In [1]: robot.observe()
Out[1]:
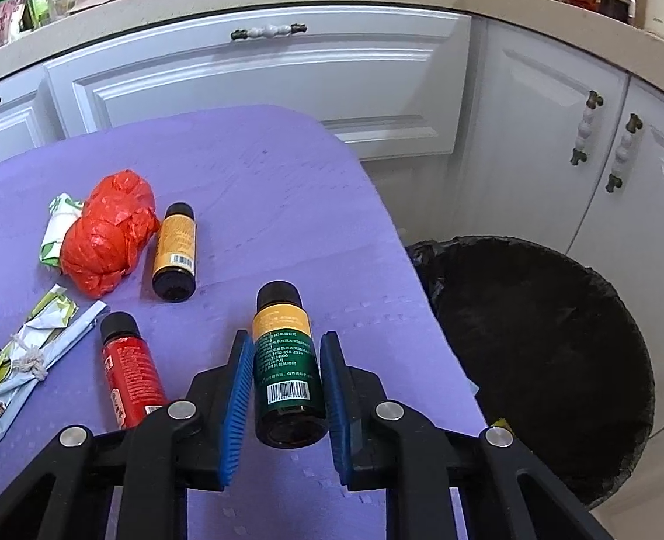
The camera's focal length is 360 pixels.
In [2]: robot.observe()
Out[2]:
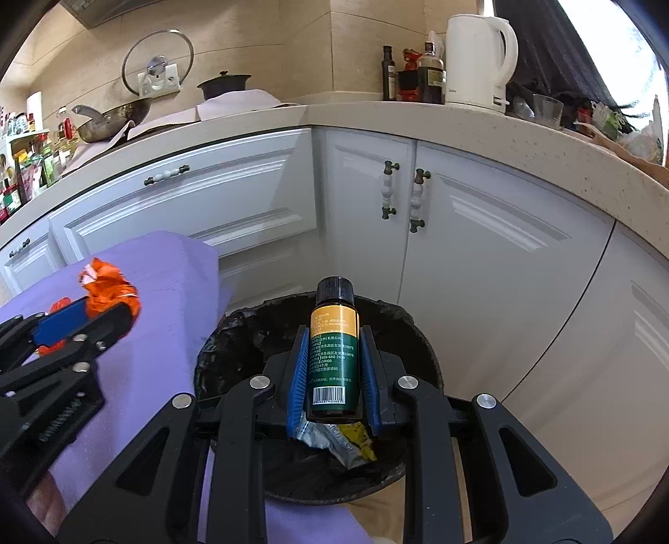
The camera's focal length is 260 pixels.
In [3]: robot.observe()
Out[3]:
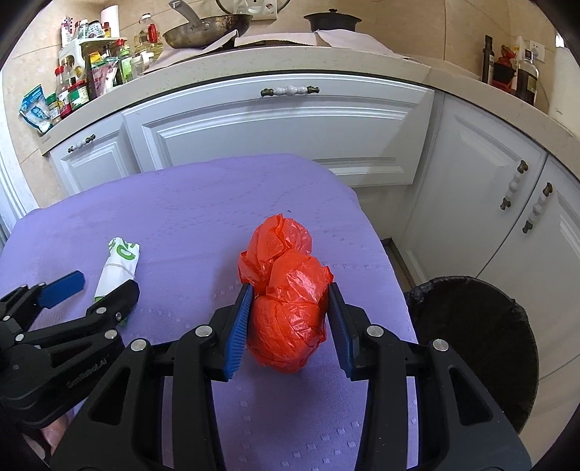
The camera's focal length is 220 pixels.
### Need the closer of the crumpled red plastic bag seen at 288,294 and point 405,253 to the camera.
The crumpled red plastic bag seen at 288,294

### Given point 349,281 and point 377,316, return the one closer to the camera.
Point 377,316

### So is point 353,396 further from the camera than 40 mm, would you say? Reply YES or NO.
YES

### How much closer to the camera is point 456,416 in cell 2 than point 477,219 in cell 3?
333 mm

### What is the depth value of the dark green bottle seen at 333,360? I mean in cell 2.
98 mm

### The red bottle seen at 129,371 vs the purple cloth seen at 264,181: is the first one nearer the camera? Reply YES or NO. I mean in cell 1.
YES

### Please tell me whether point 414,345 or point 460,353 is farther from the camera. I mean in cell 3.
Point 460,353

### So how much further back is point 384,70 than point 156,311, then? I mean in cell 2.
450 mm

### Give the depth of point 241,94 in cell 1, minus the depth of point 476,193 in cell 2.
212 mm

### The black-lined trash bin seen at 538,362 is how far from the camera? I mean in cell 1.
340 mm

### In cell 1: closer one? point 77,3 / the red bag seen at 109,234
The red bag seen at 109,234

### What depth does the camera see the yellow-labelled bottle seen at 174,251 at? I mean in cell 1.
173 mm

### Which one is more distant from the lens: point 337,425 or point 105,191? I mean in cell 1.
Point 105,191

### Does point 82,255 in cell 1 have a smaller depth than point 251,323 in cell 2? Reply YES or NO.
YES

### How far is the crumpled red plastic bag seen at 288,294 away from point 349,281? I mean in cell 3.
67 mm

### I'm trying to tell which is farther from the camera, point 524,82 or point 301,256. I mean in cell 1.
Point 524,82

